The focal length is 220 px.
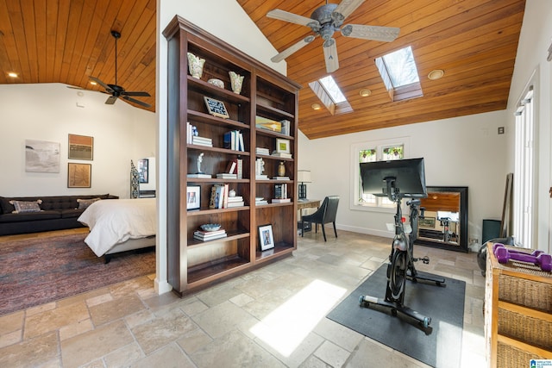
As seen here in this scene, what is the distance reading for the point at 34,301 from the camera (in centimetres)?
198

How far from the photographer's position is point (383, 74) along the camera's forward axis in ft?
11.5

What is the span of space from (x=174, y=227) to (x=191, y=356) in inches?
42.4

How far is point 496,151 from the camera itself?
3.44 m

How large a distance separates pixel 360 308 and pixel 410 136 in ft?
11.7

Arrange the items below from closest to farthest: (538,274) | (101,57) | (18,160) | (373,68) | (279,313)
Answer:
(538,274), (279,313), (373,68), (101,57), (18,160)

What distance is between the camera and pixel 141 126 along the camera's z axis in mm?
6629

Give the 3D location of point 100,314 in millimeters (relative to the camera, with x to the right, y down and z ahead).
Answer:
(-1450, 1083, 1788)

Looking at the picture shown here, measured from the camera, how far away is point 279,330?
5.32ft

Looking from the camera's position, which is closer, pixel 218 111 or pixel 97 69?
pixel 218 111

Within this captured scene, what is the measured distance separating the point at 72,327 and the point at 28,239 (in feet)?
12.8

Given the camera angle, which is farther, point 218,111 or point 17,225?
point 17,225

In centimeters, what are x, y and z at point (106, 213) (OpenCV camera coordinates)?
(-227, 39, 290)

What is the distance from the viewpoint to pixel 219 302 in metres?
2.00

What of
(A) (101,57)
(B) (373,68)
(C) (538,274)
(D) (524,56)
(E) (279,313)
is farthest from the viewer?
(A) (101,57)

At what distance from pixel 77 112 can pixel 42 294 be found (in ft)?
17.7

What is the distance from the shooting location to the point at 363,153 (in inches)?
191

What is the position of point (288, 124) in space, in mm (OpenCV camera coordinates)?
(185, -882, 3209)

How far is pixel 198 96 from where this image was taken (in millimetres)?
2416

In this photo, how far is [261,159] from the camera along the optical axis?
2.94 meters

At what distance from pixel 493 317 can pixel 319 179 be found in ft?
14.9

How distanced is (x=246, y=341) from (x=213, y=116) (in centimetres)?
203

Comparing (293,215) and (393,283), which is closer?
(393,283)
